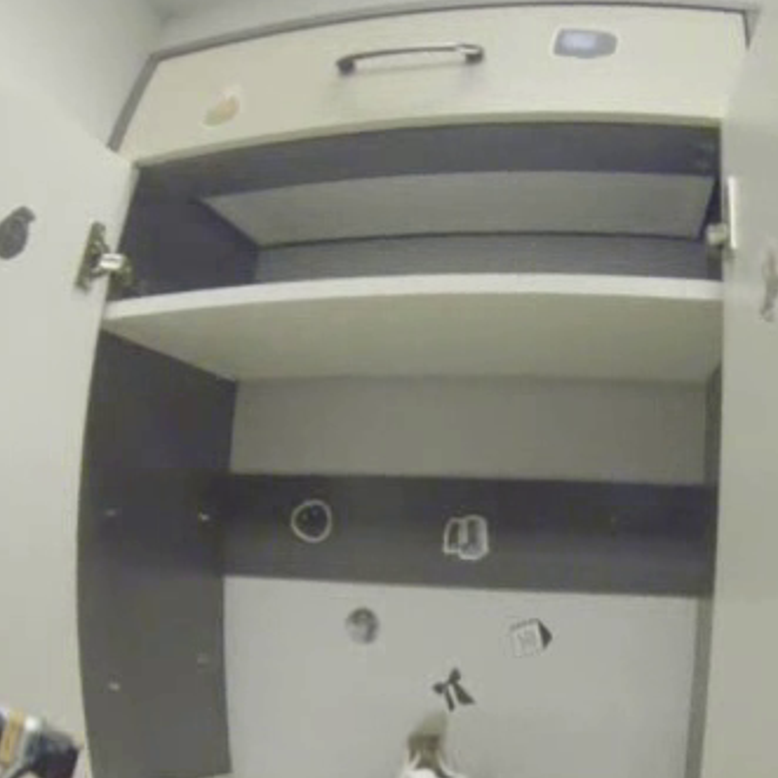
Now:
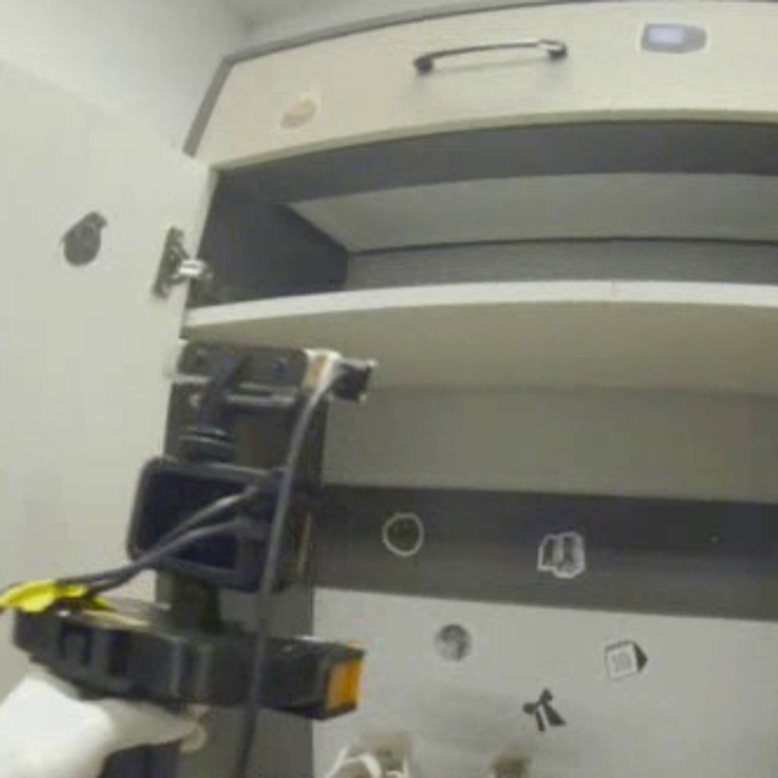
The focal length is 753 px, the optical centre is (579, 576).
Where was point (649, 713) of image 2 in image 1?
[555, 688]
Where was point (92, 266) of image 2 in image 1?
[19, 260]
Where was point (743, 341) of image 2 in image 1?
[640, 331]
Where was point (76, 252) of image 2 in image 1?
[4, 246]
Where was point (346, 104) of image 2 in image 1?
[268, 103]
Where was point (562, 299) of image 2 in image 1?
[469, 292]
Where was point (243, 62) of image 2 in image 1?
[168, 59]
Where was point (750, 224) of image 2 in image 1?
[651, 220]
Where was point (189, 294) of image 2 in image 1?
[109, 288]
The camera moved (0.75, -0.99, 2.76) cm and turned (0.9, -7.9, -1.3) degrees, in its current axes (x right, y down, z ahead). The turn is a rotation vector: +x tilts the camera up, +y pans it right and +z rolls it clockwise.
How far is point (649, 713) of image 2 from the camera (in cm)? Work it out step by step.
In image 1: (555, 688)
Lens distortion: too large to triangulate
Depth ≈ 70.5 cm
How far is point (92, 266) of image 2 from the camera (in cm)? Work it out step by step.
In image 1: (19, 260)
Lens distortion: too large to triangulate
Depth ≈ 38.2 cm
